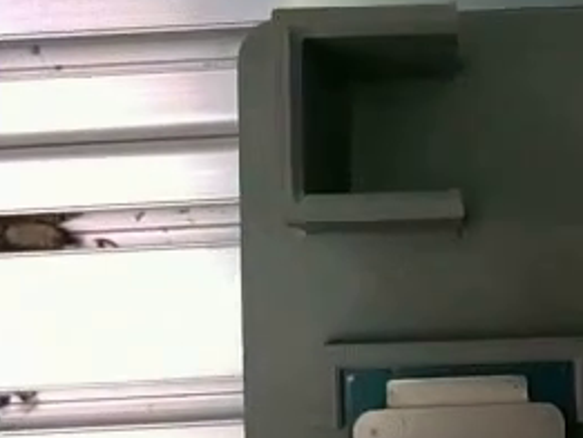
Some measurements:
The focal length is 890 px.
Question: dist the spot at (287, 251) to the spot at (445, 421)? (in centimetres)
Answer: I get 5.1 centimetres.

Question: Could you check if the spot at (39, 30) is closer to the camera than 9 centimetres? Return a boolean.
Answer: False

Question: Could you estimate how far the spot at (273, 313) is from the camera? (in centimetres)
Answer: 19.6 centimetres.

